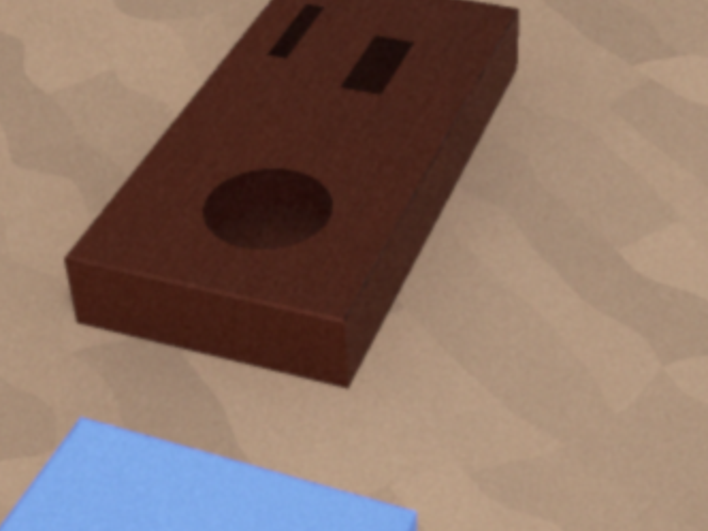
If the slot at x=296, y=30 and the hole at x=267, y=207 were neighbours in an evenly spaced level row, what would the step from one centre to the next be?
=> Roughly 2 inches
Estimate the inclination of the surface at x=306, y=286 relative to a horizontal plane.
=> Roughly 0°
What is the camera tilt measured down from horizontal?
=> Roughly 41°
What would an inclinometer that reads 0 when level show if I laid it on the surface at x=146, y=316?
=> Roughly 90°
